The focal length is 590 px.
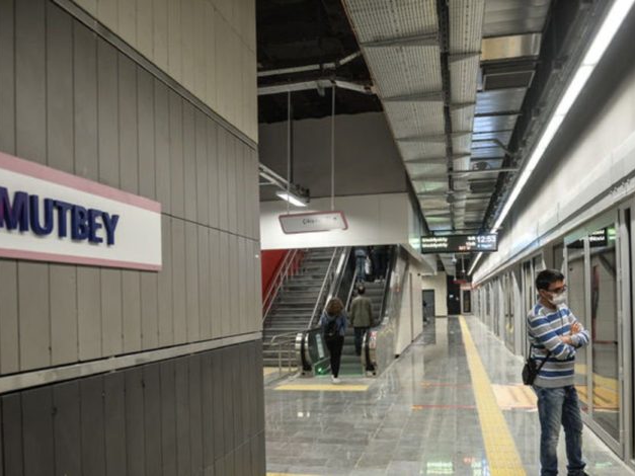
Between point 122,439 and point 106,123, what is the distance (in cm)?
138

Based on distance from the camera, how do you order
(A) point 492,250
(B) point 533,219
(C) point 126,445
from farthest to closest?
(A) point 492,250, (B) point 533,219, (C) point 126,445

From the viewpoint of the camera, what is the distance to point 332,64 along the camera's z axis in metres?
8.31

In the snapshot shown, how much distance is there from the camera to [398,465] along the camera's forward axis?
4876 millimetres

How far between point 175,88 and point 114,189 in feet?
2.91

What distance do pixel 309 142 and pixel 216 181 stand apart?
818cm

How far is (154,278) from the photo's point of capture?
288 centimetres

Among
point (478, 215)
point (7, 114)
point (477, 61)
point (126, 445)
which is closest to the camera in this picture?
point (7, 114)

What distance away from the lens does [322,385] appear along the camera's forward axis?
30.5 feet

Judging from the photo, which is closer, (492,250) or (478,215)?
(492,250)

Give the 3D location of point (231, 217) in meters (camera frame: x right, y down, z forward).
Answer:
(-0.58, -0.14, 3.97)

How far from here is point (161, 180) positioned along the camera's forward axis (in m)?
3.01

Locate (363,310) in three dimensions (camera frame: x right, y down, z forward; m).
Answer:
(0.82, 1.30, 10.67)

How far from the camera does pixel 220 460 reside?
3.60 m

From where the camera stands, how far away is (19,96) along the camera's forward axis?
204cm

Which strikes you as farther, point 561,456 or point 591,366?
point 591,366

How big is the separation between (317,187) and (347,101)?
69.1 inches

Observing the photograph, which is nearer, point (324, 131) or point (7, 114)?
point (7, 114)

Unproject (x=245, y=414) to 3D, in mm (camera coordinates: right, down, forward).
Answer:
(-493, 1210, 4045)

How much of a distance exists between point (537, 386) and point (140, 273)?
2.71 metres

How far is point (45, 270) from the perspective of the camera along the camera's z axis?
6.94ft

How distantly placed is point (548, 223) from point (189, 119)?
19.7 ft

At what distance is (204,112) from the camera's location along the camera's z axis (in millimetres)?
3575
